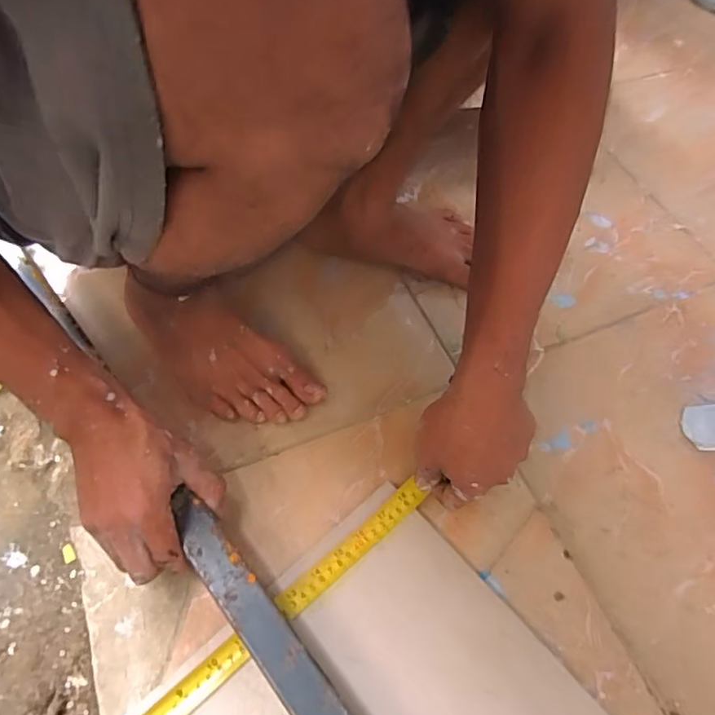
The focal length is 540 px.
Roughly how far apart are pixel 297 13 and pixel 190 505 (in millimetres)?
373

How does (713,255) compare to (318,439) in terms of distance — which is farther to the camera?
(713,255)

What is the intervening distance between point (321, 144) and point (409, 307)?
0.437 m

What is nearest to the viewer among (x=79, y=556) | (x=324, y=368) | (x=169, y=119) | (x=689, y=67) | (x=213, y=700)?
(x=169, y=119)

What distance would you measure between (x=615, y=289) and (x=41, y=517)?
0.673m

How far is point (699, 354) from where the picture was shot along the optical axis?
62.8 centimetres

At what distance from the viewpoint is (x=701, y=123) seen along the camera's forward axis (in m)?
0.916

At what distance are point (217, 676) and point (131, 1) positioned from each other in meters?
0.443

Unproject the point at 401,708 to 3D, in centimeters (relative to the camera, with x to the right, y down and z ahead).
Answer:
(3.4, 27.0, 42.5)

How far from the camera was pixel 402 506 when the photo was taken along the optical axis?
0.503 meters

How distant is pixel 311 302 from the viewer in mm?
625

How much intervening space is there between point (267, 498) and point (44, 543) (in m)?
0.194

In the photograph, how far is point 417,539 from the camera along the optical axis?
1.617 feet

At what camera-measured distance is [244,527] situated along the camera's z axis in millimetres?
491

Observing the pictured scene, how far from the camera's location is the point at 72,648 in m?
0.441

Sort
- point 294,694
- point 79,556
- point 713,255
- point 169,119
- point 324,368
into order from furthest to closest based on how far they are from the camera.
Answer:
point 713,255
point 324,368
point 79,556
point 294,694
point 169,119

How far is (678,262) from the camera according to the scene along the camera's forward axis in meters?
0.706

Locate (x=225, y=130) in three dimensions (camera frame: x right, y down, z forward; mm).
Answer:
(-50, -86, 204)

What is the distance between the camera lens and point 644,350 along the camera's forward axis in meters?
0.628

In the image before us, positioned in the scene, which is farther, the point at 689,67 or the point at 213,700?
the point at 689,67

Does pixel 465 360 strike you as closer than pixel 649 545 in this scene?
Yes

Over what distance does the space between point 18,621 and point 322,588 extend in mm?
247

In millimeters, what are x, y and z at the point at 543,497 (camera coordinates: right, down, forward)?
(181, 136, 531)
